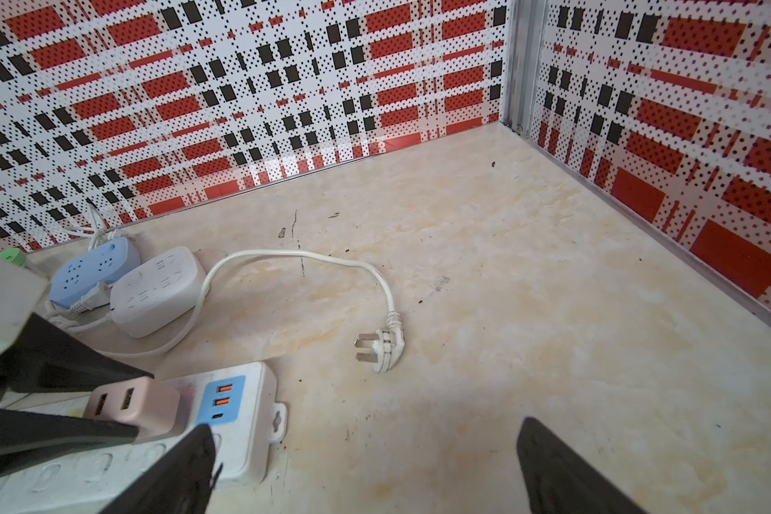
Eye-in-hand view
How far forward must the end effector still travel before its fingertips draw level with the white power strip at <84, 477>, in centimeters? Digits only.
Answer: 6.9
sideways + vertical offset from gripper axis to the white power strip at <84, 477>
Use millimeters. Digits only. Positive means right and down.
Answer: -191, 131
